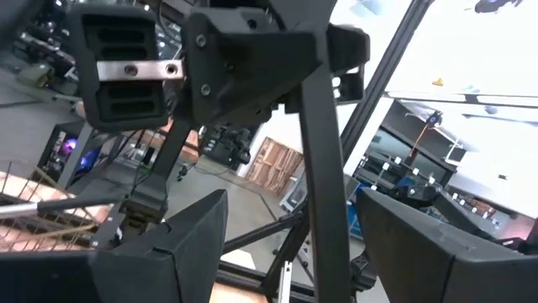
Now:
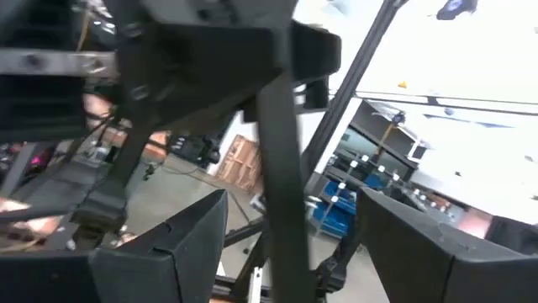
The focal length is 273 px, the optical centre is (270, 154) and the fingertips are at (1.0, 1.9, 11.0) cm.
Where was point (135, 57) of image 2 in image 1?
[201, 62]
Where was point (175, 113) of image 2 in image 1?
[233, 104]
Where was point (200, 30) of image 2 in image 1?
[255, 37]
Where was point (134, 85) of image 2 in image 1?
[200, 84]
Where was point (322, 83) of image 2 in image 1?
[358, 75]
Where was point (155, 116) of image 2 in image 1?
[218, 107]
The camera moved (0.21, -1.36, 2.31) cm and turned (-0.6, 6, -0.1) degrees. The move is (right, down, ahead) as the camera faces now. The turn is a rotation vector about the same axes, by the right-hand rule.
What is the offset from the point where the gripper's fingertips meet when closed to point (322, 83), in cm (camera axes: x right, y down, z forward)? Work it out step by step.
Match in image 1: (358, 75)
Lens distortion: small
Without the rotation = (358, 75) rotated by (0.6, -6, 0.1) degrees = (328, 74)
Parallax in y = 74 − 83 = -9 px, too small to triangulate
Depth ≈ 19.0 cm
Right of the camera = (x − centre x) × depth / focal length = (322 − 270) × 19.0 / 273 = 3.6 cm
Down from the camera = (y − centre y) × depth / focal length = (83 − 154) × 19.0 / 273 = -4.9 cm
From the fingertips = (right, down, depth) − fingertips = (3.6, -4.9, 19.0) − (1.0, 1.9, 11.0) = (2.6, -6.8, 8.0) cm
Between the fingers? no
